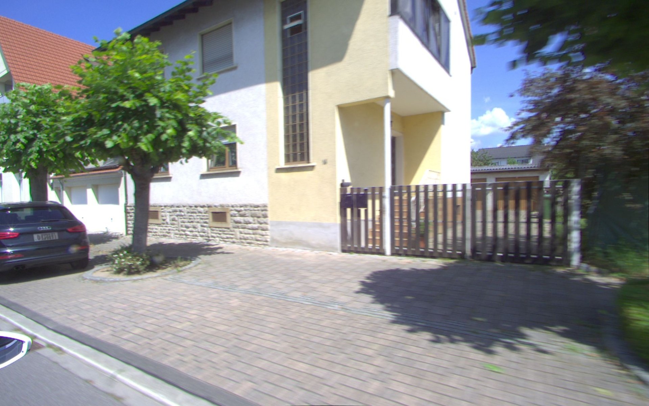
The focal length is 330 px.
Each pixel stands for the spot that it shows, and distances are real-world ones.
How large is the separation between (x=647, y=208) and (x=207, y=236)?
35.8ft

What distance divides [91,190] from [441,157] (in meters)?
15.6

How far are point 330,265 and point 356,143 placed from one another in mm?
3592

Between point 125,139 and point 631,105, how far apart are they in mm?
8396

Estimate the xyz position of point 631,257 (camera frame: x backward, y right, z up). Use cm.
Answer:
(-552, 511, -77)

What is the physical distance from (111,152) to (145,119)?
1631mm

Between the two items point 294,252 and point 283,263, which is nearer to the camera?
point 283,263

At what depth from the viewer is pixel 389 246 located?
7.74 meters

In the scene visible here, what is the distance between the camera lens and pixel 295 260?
300 inches

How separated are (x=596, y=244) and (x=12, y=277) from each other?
1165cm

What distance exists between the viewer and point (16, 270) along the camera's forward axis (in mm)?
7495

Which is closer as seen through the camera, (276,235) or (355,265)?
(355,265)

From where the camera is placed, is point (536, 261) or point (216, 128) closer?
point (536, 261)

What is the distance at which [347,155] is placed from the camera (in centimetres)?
868

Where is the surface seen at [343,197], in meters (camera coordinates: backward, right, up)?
(-8.23, 0.46, 0.27)

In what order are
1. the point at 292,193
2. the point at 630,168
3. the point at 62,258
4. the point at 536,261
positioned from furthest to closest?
the point at 292,193, the point at 62,258, the point at 536,261, the point at 630,168

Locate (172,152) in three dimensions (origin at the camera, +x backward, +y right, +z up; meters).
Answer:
(-7.46, -3.43, 1.23)

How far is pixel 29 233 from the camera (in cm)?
668

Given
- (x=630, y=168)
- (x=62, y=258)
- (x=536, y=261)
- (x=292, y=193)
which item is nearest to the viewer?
(x=630, y=168)

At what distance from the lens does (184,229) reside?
11.8m

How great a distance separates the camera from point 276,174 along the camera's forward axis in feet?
30.9

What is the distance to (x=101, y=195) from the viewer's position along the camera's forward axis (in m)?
15.7

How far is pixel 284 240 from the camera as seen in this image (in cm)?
936
